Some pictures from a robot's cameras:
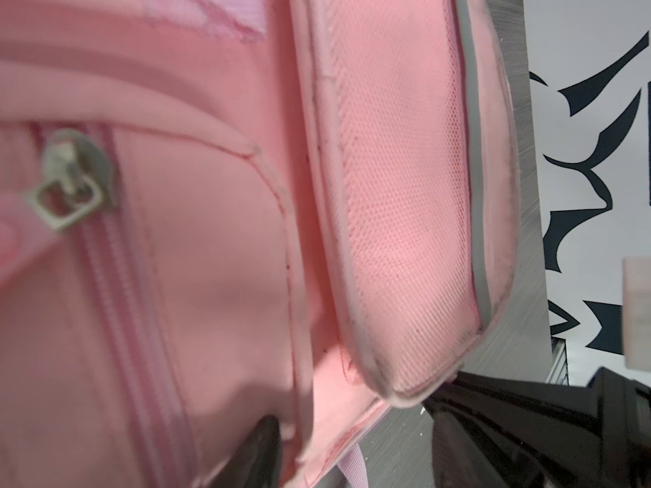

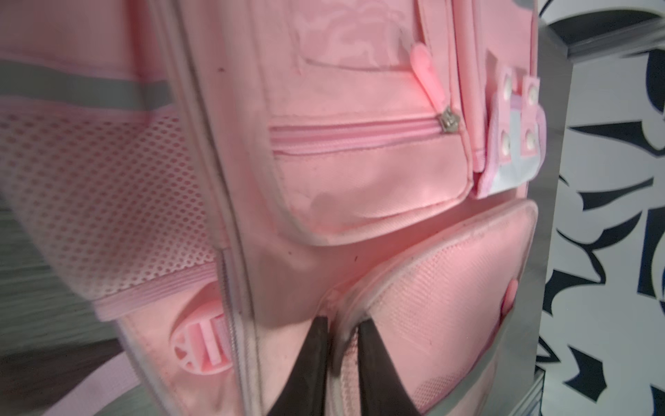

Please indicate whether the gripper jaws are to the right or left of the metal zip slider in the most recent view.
left
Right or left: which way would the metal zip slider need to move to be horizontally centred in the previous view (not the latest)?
right
